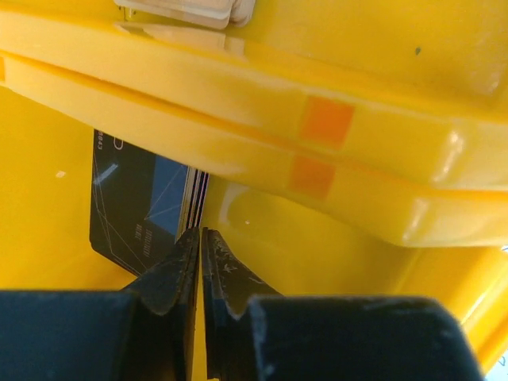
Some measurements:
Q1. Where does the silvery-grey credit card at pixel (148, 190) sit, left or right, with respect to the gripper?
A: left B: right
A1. A

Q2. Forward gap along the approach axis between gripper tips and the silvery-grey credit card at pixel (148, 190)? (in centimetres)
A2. 1.7 cm

